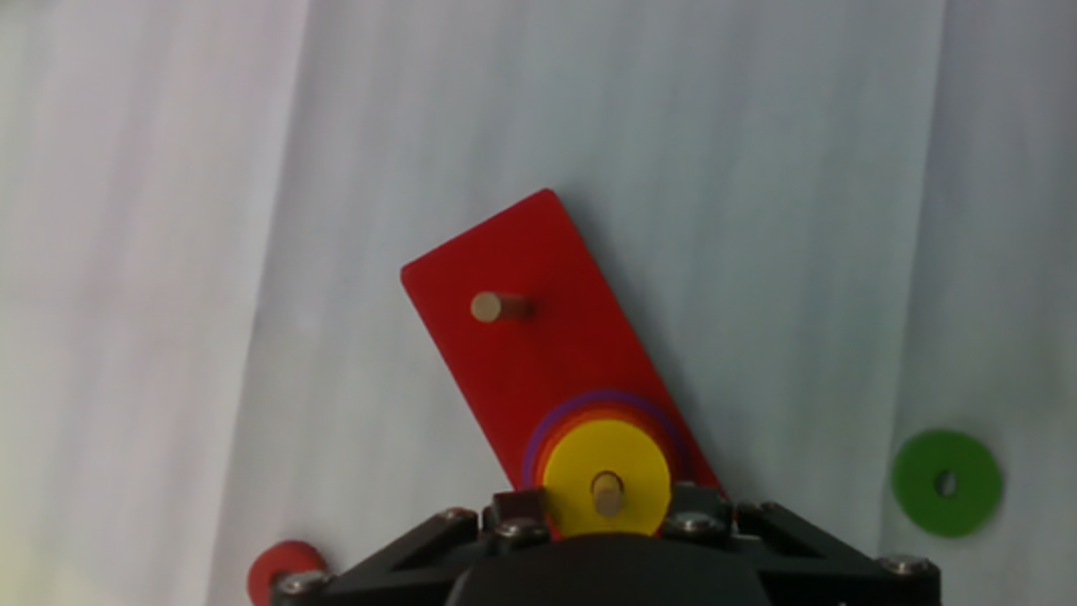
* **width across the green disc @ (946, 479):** 4 centimetres.
